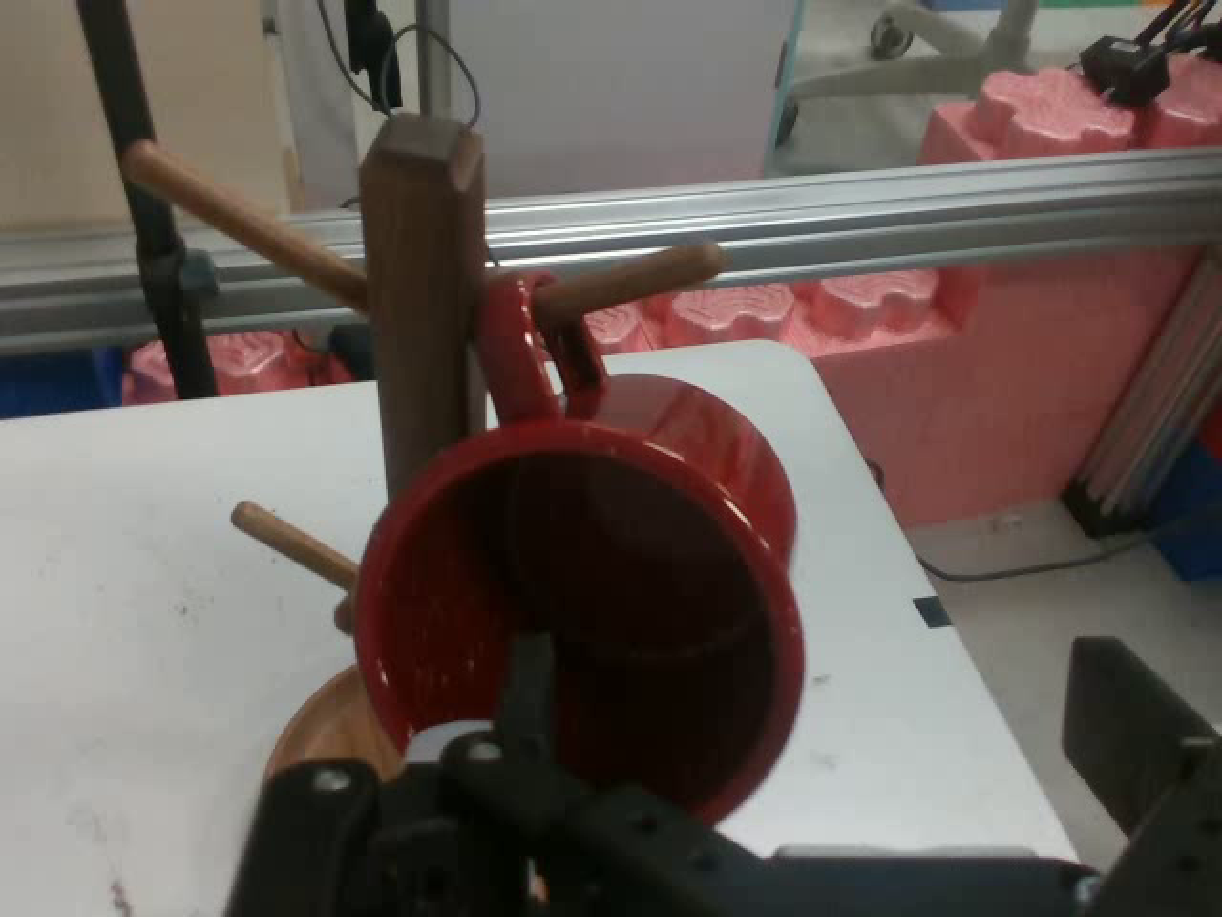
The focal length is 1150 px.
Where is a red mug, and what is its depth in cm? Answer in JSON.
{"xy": [617, 520], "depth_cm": 33.3}
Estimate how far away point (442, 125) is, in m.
0.244
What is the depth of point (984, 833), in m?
0.492
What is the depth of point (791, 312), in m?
1.099
